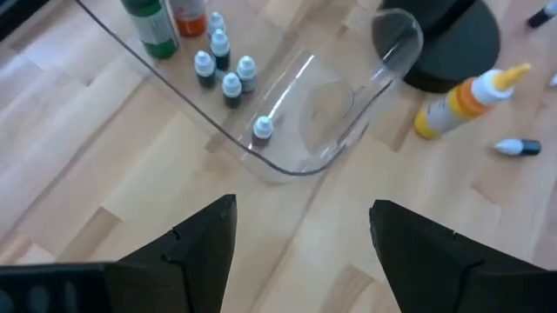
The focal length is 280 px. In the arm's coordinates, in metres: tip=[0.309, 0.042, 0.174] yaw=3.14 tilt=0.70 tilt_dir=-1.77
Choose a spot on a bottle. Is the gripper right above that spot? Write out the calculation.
Bottle: pixel (471, 99)
Going straight down, the gripper lands at: (262, 237)
Offset right in the image: about 0.171 m
Offset up in the image: about 0.111 m
Image right, in the arm's axes = (cos(yaw), sin(yaw)) = (cos(3.14), sin(3.14)) = (-1.000, 0.002)
Image up, in the arm's axes = (-sin(yaw), cos(yaw)) = (-0.002, -1.000)
Move = offset right * image right + offset up * image up = 0.171 * (-1.000, 0.002) + 0.111 * (-0.002, -1.000) = (-0.171, -0.111) m
Target = tip + move = (0.309, 0.042) + (-0.171, -0.111) = (0.138, -0.069) m
Distance to move = sqrt((-0.171)^2 + (-0.111)^2) = 0.204 m
Lined up (within 0.02 m)? 0.204 >= 0.02, so no
